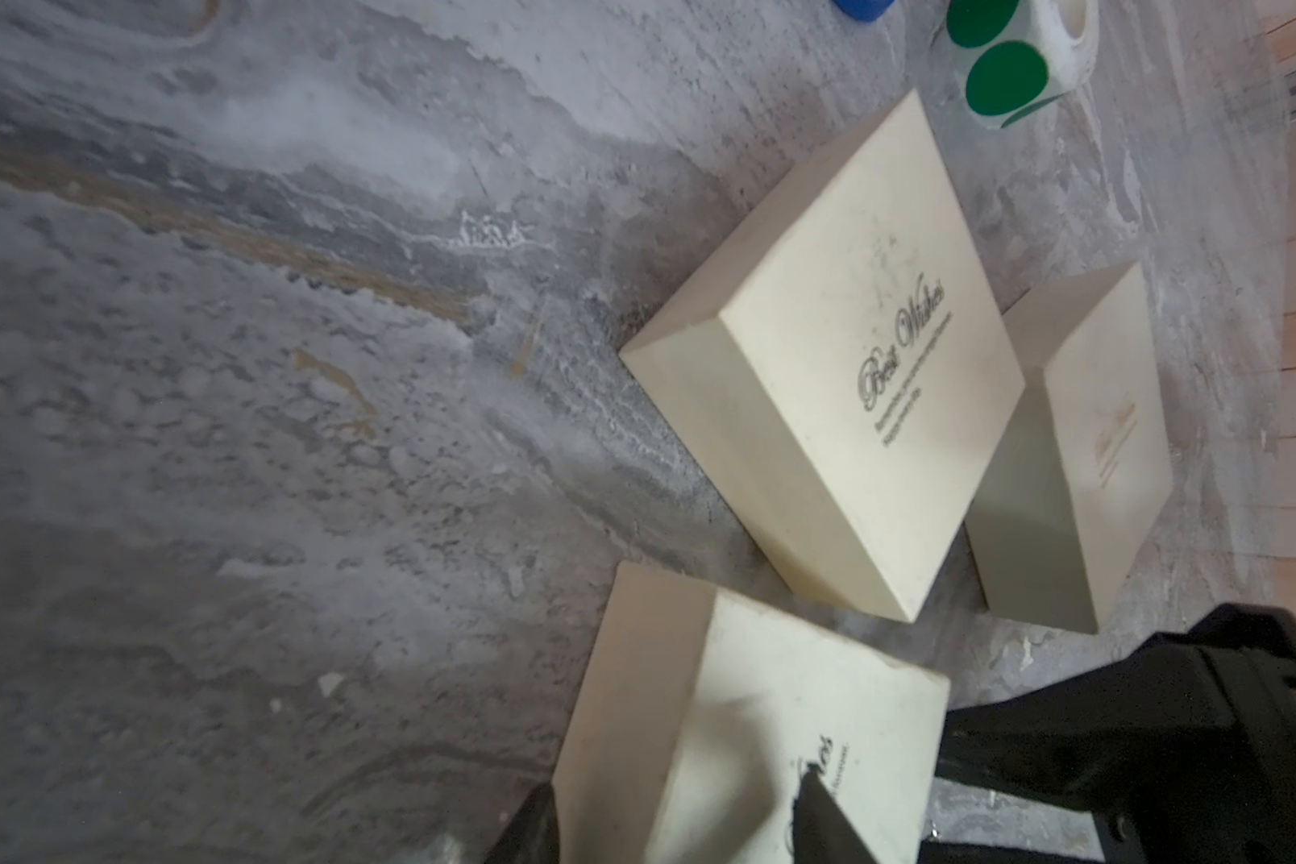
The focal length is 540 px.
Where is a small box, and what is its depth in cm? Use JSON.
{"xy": [725, 693], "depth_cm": 8.8}
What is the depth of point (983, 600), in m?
0.21
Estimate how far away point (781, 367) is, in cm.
9.7
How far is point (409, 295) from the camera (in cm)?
9.6
